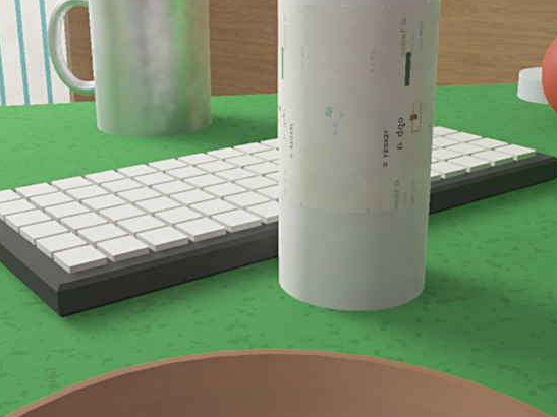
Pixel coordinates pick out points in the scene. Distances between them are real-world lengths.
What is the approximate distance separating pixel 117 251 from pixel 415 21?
0.146 m

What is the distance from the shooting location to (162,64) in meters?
0.575

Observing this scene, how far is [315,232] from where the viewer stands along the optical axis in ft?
1.060

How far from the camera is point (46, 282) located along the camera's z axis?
32.3cm

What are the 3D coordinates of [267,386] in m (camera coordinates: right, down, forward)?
(-0.003, 0.051, 0.240)

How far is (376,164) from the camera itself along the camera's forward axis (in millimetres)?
310

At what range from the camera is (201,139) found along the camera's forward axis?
0.582 meters

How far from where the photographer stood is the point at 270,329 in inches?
12.35

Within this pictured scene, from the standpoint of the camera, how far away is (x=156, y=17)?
56.4 centimetres

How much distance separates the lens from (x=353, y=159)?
0.309 m

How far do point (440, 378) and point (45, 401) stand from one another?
107mm

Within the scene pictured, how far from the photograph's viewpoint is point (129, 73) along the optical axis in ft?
1.889

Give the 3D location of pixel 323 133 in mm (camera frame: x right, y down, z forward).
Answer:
(16, -27, 309)

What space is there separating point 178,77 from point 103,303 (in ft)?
0.934

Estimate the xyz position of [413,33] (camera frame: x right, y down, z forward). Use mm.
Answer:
(47, -62, 299)
